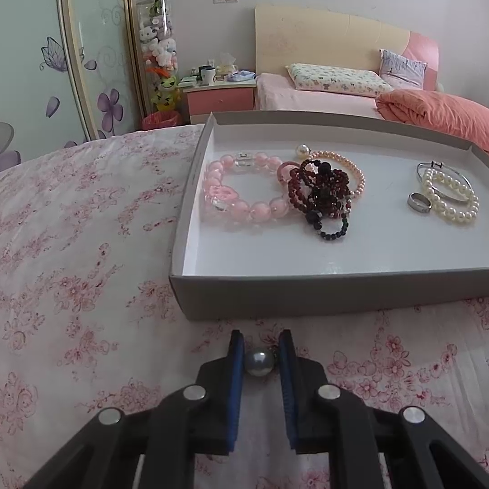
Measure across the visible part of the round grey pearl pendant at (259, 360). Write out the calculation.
True size ≈ 1.3 cm
Edges: (259, 348), (259, 377)
Apparent size = 377 - 348 = 29 px
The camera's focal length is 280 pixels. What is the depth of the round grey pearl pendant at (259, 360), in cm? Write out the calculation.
Distance = focal length * true size / apparent size = 280 * 1.3 / 29 = 12.6 cm
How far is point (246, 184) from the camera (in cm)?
21.1
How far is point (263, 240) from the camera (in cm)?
17.3
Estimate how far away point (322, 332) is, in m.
0.135
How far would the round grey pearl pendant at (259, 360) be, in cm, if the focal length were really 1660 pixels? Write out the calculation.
Distance = focal length * true size / apparent size = 1660 * 1.3 / 29 = 74.4 cm
